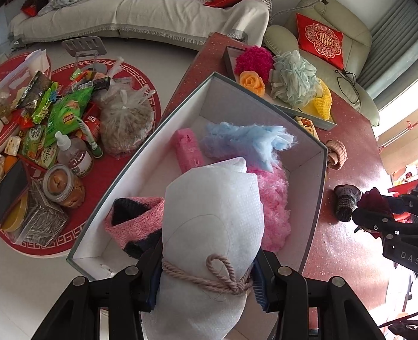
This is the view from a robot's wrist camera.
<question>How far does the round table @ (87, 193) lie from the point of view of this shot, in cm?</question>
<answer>Close to 39.5 centimeters.</answer>
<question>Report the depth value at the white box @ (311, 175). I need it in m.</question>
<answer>Around 0.250 meters.</answer>
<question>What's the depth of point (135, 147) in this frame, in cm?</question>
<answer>It's roughly 44.7 centimeters from the lens.</answer>
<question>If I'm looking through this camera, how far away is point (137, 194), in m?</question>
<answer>About 0.237 meters from the camera.</answer>
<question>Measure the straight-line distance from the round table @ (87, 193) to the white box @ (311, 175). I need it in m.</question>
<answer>Approximately 0.492 meters.</answer>
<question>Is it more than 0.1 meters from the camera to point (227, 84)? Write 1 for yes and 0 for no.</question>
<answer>1</answer>
